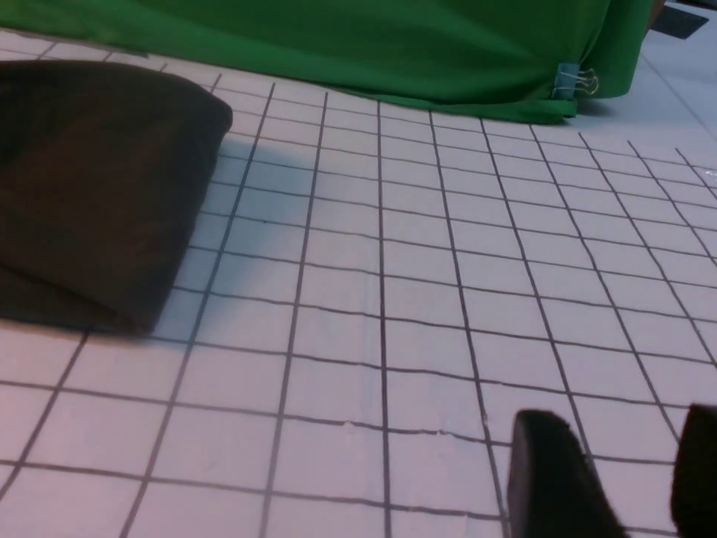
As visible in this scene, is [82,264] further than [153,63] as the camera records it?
No

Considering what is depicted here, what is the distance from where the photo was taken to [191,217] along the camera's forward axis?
38.6 centimetres

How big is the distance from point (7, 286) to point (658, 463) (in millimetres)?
315

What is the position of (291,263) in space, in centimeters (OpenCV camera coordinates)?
(-3.9, -0.3, 40.0)

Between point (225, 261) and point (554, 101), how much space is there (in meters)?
0.376

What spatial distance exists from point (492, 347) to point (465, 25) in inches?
13.30

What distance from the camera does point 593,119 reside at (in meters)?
0.656

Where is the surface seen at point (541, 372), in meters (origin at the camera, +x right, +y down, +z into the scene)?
(0.097, 0.055, 0.354)

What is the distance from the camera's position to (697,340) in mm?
396

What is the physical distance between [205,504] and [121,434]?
0.050m

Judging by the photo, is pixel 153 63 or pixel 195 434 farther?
pixel 153 63

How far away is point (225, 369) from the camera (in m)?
0.323

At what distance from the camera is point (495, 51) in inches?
23.68

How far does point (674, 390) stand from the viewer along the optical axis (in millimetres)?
357

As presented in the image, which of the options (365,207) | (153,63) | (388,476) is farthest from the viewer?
(153,63)

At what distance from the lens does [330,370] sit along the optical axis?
33.3 cm

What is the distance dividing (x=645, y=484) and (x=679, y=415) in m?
0.058

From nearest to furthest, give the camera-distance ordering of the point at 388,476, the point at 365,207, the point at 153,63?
the point at 388,476 → the point at 365,207 → the point at 153,63

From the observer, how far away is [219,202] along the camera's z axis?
0.442 m

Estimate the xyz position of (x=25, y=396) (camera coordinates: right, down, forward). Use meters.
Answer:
(-0.142, 0.054, 0.293)

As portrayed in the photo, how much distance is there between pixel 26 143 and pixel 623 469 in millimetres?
350

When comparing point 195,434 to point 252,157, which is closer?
point 195,434

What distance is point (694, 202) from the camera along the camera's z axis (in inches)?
21.30
